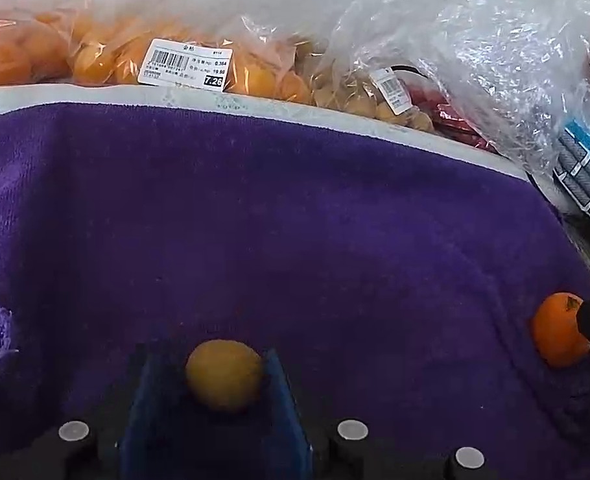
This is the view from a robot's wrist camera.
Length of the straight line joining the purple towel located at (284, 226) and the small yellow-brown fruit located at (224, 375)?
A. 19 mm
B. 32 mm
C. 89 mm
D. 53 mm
C
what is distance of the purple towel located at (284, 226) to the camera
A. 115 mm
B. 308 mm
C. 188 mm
C
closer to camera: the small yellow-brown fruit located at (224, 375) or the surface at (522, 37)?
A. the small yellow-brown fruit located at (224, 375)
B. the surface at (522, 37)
A
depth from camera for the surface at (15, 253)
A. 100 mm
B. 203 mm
A
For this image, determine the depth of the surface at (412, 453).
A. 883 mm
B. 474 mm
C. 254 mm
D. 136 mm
D
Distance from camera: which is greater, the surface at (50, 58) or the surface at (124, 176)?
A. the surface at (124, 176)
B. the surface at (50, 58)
B
